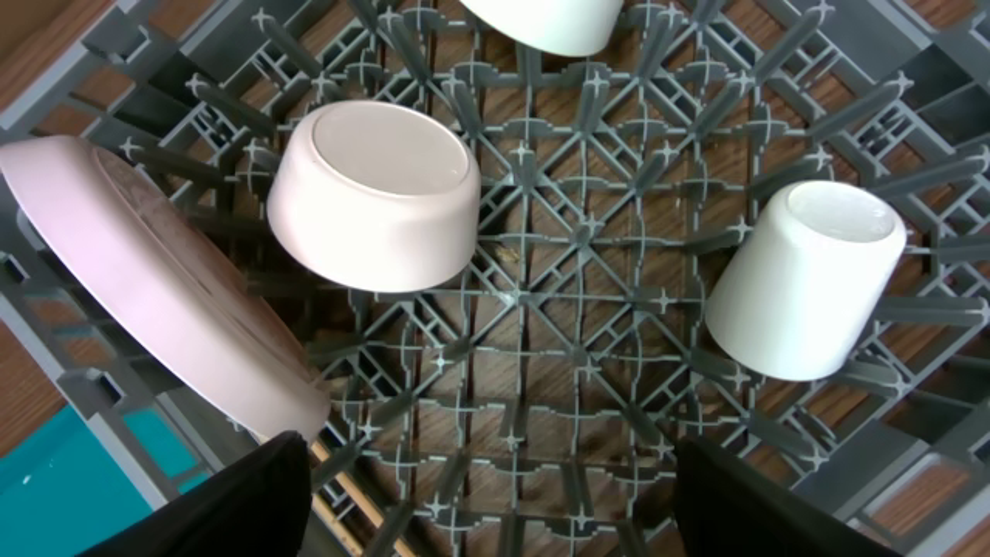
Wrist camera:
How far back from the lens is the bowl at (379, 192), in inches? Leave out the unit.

9.1

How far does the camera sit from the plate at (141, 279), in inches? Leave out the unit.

6.5

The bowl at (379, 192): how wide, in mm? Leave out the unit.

103

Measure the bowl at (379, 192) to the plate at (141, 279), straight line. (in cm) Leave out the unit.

10.0

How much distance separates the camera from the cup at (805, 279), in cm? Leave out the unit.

22.8

